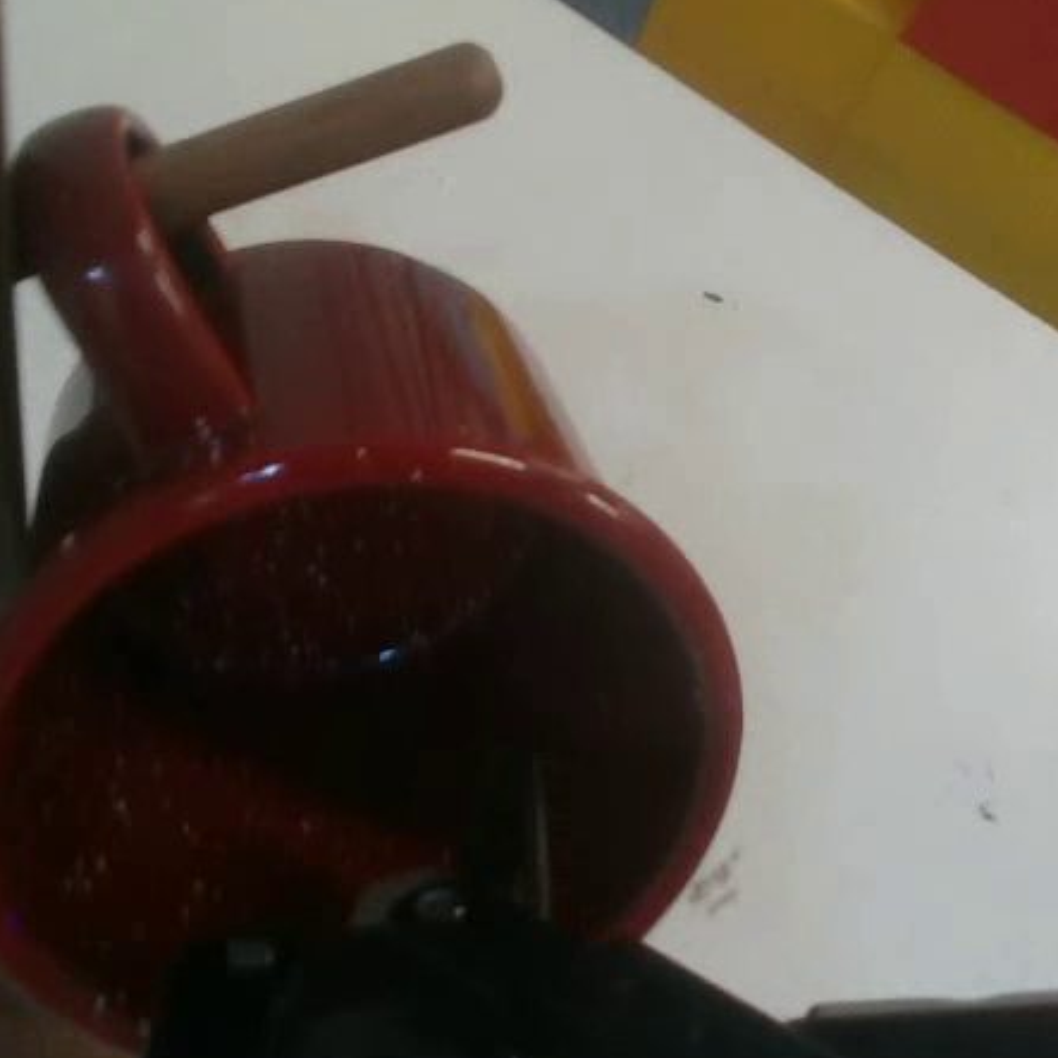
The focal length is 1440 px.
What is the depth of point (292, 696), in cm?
26.1
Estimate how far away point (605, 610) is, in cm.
23.4
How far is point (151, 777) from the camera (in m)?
0.229
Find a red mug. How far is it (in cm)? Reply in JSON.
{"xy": [340, 569], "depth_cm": 25.7}
